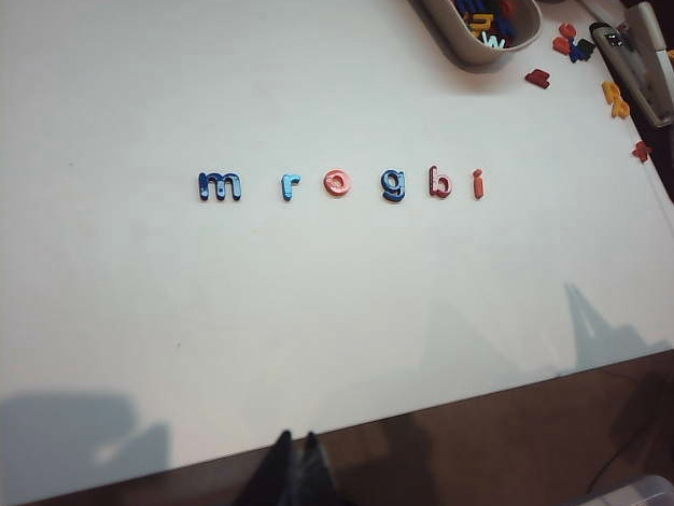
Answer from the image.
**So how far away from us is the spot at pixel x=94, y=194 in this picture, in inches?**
About 15.2 in

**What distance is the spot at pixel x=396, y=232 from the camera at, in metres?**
About 0.462 m

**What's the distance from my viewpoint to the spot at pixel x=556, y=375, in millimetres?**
About 461 mm

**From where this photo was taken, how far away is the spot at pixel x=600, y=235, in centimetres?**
About 54.3 cm

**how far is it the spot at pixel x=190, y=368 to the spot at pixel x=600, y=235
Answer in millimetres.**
About 453 mm

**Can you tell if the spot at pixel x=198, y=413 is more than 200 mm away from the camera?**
Yep

